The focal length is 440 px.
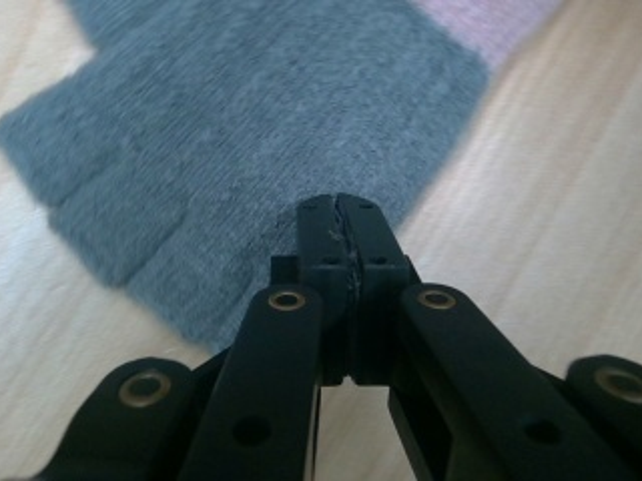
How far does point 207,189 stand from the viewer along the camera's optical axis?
109 millimetres

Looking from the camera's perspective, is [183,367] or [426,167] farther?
[426,167]

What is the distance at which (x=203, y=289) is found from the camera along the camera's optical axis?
10.9cm

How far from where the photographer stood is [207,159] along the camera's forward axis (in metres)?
0.109

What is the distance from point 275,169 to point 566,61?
0.090m

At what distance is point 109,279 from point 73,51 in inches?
2.34

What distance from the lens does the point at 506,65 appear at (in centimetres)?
12.4

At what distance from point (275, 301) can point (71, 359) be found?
0.207ft

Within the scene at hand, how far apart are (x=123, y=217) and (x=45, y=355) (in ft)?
0.127

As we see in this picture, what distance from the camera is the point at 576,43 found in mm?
128

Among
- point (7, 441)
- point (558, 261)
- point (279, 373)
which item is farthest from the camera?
point (558, 261)

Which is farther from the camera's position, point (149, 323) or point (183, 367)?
point (149, 323)

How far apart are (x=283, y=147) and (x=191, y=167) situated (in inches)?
0.95

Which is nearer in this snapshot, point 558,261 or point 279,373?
point 279,373

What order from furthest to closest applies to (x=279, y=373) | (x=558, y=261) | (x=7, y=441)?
(x=558, y=261)
(x=7, y=441)
(x=279, y=373)

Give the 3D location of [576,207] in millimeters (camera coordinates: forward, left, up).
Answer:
(125, -72, 9)

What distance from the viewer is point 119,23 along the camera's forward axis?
106 mm

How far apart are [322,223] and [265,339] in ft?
0.112

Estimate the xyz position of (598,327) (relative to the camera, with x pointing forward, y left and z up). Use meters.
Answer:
(0.124, -0.077, -0.024)

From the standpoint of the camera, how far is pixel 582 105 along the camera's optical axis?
0.417 feet

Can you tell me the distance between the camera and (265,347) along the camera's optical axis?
0.207ft

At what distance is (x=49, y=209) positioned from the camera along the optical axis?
105mm

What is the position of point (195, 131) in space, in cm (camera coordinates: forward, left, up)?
(10.9, 3.2, 2.8)
